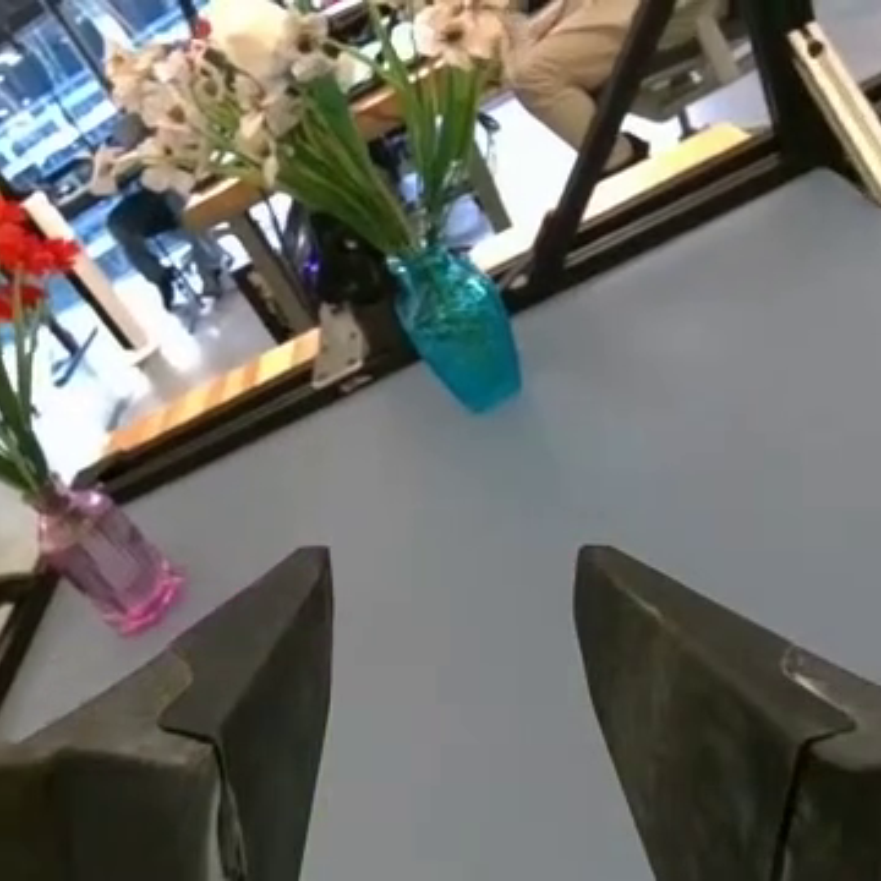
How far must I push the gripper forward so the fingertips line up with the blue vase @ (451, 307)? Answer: 43.9 centimeters in the pointing direction.
